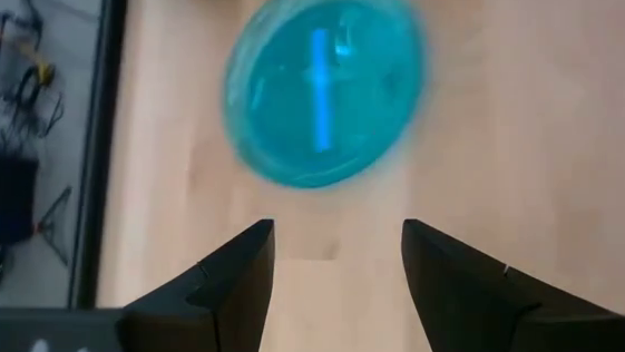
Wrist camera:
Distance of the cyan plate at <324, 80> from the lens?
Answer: 26.2 centimeters
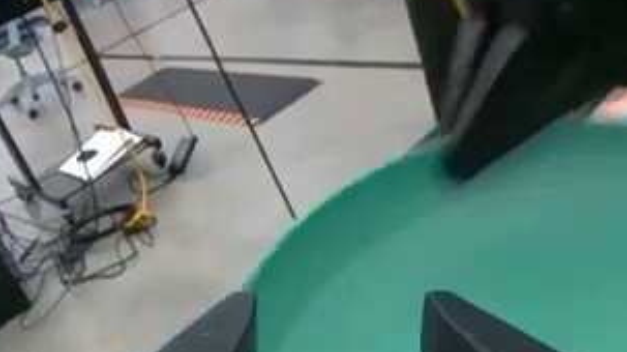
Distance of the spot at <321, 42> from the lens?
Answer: 416.5 centimeters
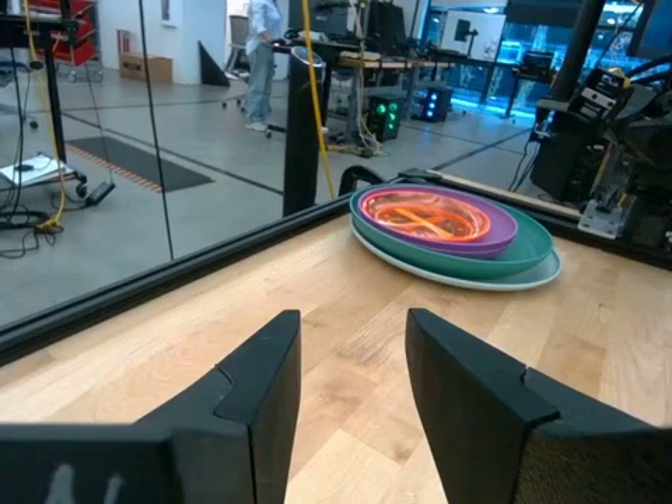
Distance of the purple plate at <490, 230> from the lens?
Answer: 55.5 centimeters
